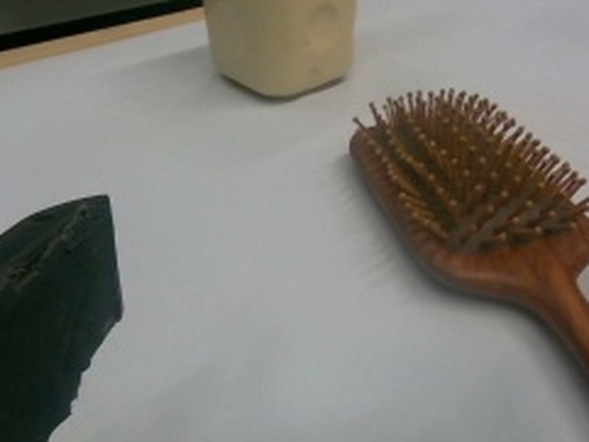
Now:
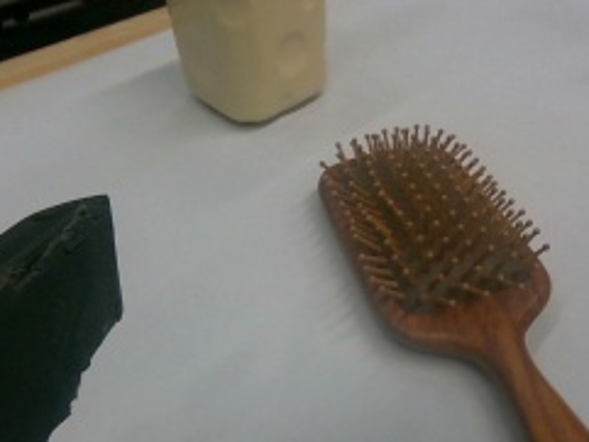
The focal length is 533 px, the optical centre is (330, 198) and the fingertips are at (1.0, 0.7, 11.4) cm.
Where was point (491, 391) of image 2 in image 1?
[542, 334]
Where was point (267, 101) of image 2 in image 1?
[295, 74]
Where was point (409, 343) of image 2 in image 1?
[452, 284]
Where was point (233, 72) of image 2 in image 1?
[263, 39]
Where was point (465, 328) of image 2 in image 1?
[514, 269]
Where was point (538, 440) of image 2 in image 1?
out of view
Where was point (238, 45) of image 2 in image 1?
[271, 9]
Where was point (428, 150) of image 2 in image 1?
[467, 104]
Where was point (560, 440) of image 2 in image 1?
out of view
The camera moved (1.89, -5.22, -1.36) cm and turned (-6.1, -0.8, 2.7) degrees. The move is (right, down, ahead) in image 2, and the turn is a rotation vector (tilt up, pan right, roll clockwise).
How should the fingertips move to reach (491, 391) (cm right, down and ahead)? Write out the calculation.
Match in image 1: (542, 334)
Lens distortion: small
With the camera's turn undone = (542, 334) rotated by (6.1, 0.8, -2.7) degrees = (551, 265)
Parallax in y = 265 - 391 = -126 px
Pixels from centre = 265 - 198 = 67 px
Depth = (focal length · move down - pixels from centre · move ahead) / parallax = (533 · (-5.22) - 67 · (-1.36)) / (-126) = (-2782.26 - (-91.12)) / (-126) = -2691.14 / (-126) = 21.4 cm
Right of the camera = (x - centre x) · depth / focal length = (491 - 330) · 21.4 / 533 = 6.5 cm
Down from the camera = (y - centre y) · depth / focal length = (391 - 198) · 21.4 / 533 = 7.7 cm
Offset = (right, down, depth) - fingertips = (6.5, 7.7, 21.4) - (1.0, 0.7, 11.4) = (5.5, 7.0, 10.0) cm
Between the fingers? no
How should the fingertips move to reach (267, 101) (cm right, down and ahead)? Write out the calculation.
Match in image 1: (295, 74)
Lens distortion: small
With the camera's turn undone = (295, 74) rotated by (6.1, 0.8, -2.7) degrees = (294, 14)
Parallax in y = 14 - 101 = -87 px
Pixels from centre = 14 - 198 = -184 px
Depth = (focal length · move down - pixels from centre · move ahead) / parallax = (533 · (-5.22) - (-184) · (-1.36)) / (-87) = (-2782.26 - 250.24) / (-87) = -3032.5 / (-87) = 34.9 cm
Right of the camera = (x - centre x) · depth / focal length = (267 - 330) · 34.9 / 533 = -4.1 cm
Down from the camera = (y - centre y) · depth / focal length = (101 - 198) · 34.9 / 533 = -6.4 cm
Offset = (right, down, depth) - fingertips = (-4.1, -6.4, 34.9) - (1.0, 0.7, 11.4) = (-5.1, -7.1, 23.5) cm
Between the fingers? no
